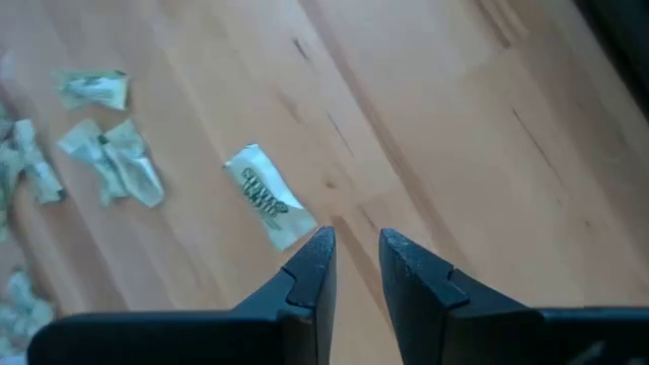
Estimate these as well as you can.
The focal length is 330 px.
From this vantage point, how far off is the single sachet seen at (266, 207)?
0.188 metres
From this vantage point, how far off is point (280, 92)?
0.182 metres
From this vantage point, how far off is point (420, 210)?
0.165 metres
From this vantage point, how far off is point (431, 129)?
0.159 metres
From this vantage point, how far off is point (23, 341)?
0.279 metres
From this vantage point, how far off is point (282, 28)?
0.177 metres
